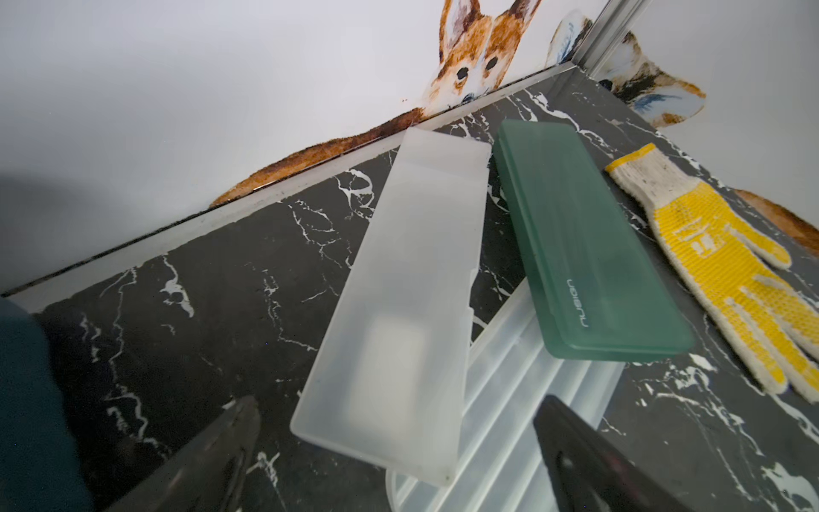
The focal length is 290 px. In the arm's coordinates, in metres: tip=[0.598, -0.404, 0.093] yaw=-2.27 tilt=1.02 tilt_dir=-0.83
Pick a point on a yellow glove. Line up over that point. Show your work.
Yellow glove: at (692, 203)
Spot straight below the gripper: (372, 420)
Offset right in the picture ≈ 0.316 m
Offset up in the picture ≈ 0.180 m
Picture right, in the arm's axes = (cos(yaw), sin(yaw)) = (cos(-2.27), sin(-2.27)) = (-0.644, -0.765)
Picture up, in the arm's axes = (-sin(yaw), cos(yaw)) = (0.765, -0.644)
Move = offset right · picture right + offset up · picture up = 0.316 · (-0.644, -0.765) + 0.180 · (0.765, -0.644) = (-0.066, -0.358) m
New position = tip + move = (0.598, -0.404) + (-0.066, -0.358) = (0.532, -0.762) m
Distance to move = √((-0.066)² + (-0.358)²) = 0.364 m
Lined up before the move (within 0.02 m)? 0.364 ≥ 0.02, so no
